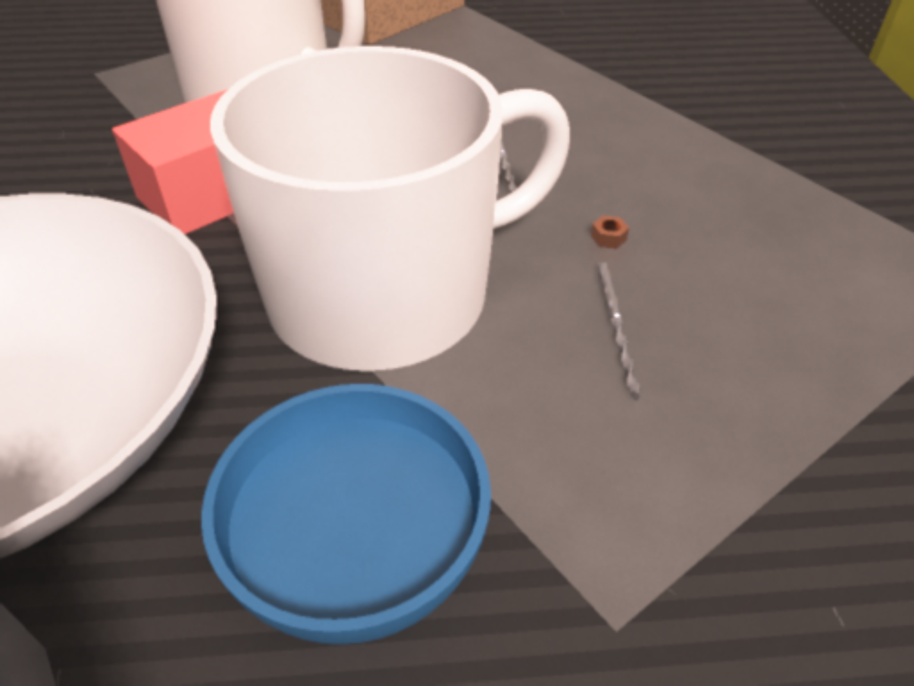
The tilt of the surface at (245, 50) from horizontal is 90°.
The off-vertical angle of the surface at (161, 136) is 90°.
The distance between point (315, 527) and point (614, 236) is 6.6in.
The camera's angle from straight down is 45°.
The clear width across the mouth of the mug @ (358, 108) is 3.2in.
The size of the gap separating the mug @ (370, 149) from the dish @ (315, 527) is 0.7in.
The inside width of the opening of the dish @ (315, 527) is 2.9in.
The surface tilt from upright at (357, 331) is 4°.
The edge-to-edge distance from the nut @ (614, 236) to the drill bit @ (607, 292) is 0.5in.
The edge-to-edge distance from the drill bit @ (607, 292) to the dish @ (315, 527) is 2.4in.
